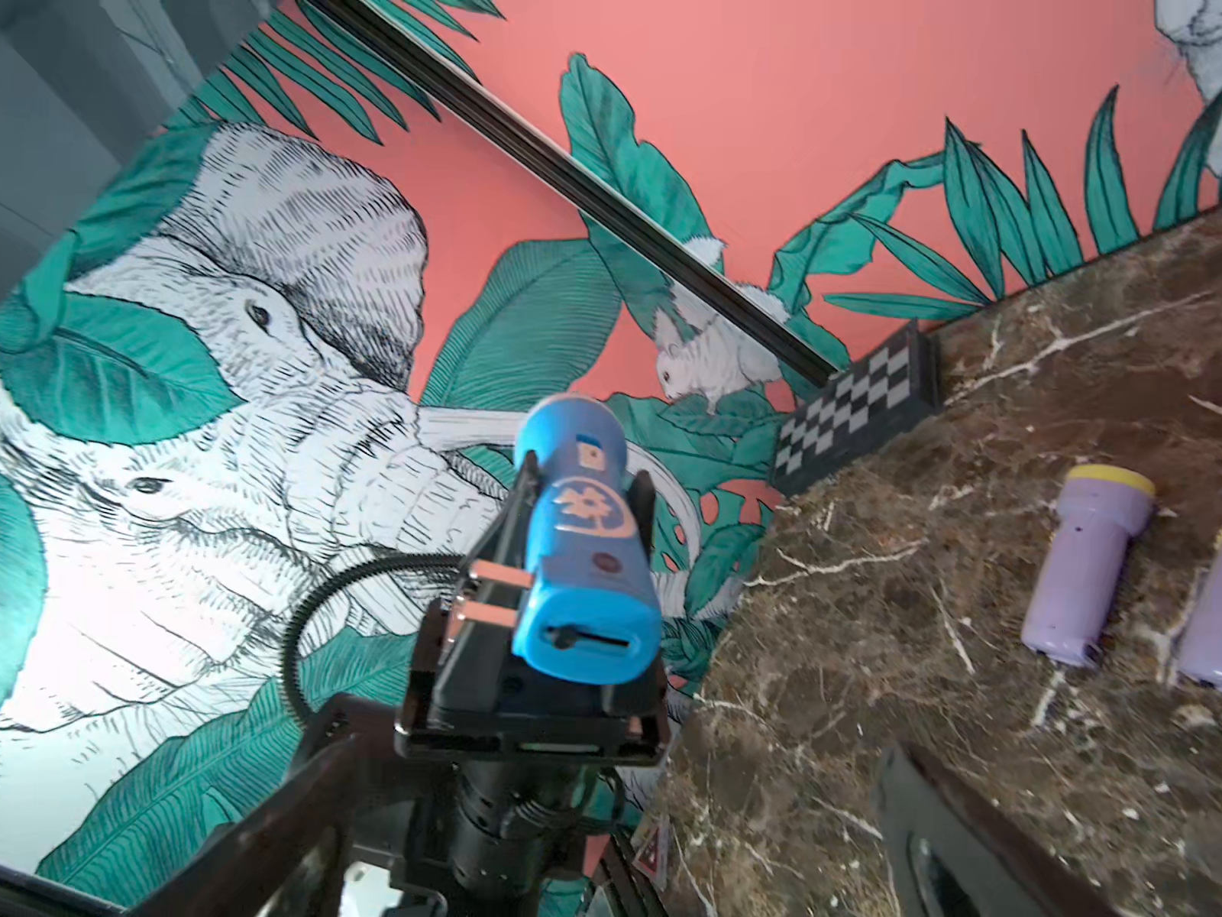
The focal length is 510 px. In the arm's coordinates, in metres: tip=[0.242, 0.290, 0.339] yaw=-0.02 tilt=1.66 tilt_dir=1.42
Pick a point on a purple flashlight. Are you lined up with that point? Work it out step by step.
Purple flashlight: pixel (1106, 501)
Where the gripper would land if lowered vertically: below the picture
Error right in the picture ≈ 0.146 m
Error up in the picture ≈ 0.236 m
Picture right, in the arm's axes = (cos(yaw), sin(yaw)) = (cos(-0.02), sin(-0.02)) = (1.000, -0.020)
Picture up, in the arm's axes = (-sin(yaw), cos(yaw)) = (0.020, 1.000)
Move = error right × picture right + error up × picture up = 0.146 × (1.000, -0.020) + 0.236 × (0.020, 1.000) = (0.151, 0.233) m
New position = tip + move = (0.242, 0.290) + (0.151, 0.233) = (0.393, 0.523) m
Length of the move = √(0.151² + 0.233²) = 0.278 m
Lined up (within 0.02 m)? 0.278 ≥ 0.02, so no
